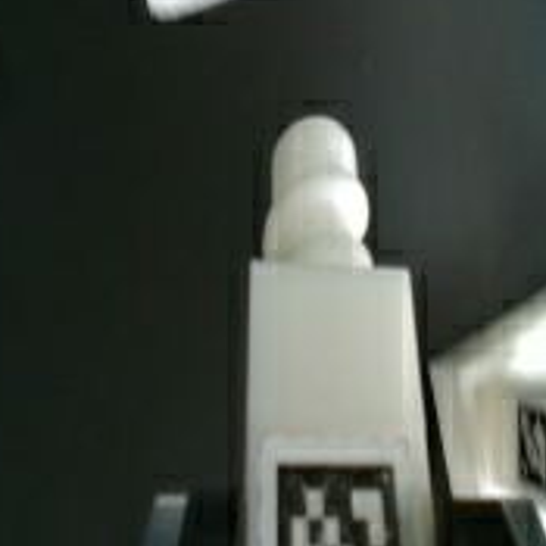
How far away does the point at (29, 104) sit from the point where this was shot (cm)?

About 23.8 centimeters from the camera.

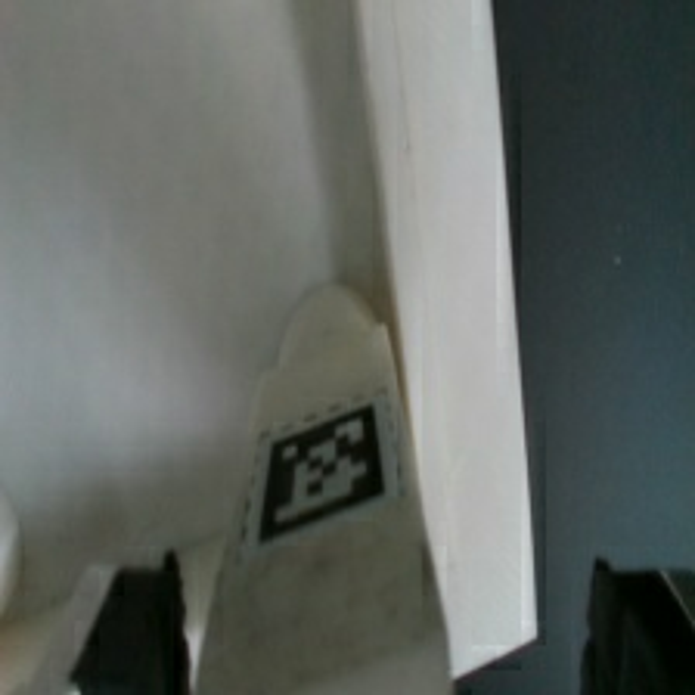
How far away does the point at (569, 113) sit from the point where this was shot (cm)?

About 14.1 centimeters from the camera.

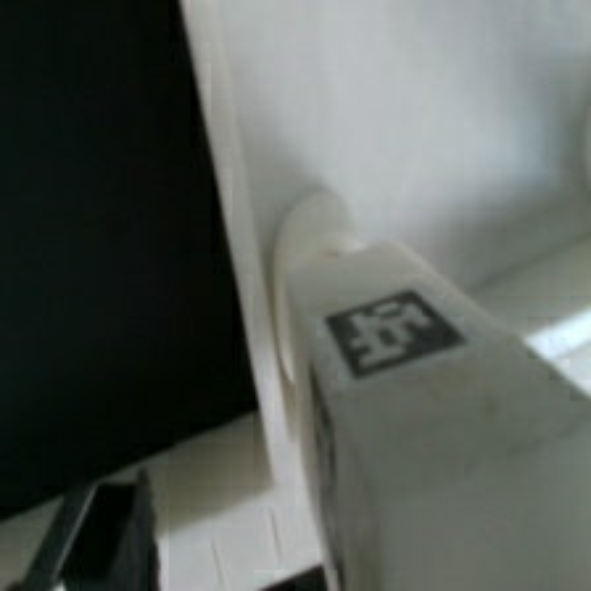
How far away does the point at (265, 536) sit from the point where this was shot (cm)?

About 14.1 centimeters from the camera.

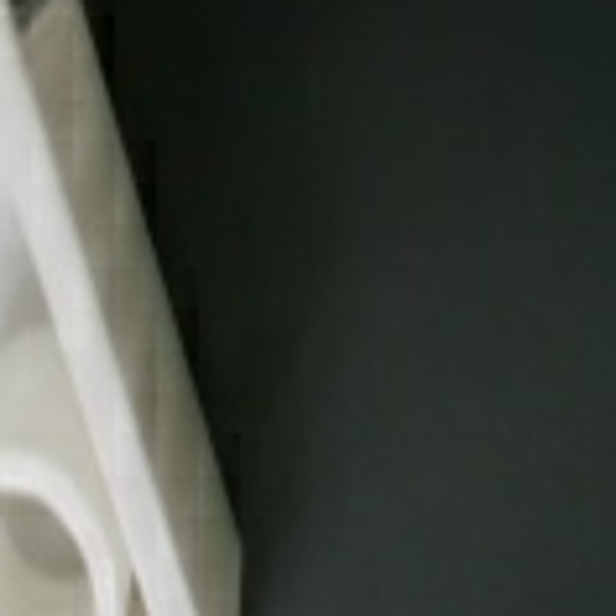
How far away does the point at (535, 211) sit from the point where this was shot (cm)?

About 14.6 centimeters from the camera.

